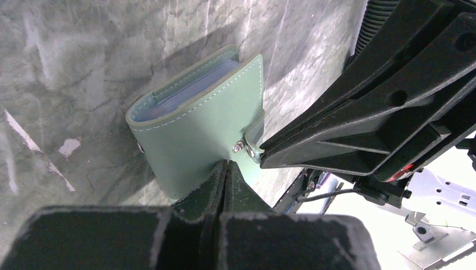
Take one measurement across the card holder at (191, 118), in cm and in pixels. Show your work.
Real span: about 7.3 cm
Opposite edges: (148, 162), (262, 103)
Apparent span = sqrt((262 - 148)^2 + (162 - 103)^2) = 128 px
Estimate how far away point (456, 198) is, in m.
0.349
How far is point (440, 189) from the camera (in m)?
0.365
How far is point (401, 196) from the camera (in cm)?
38.3
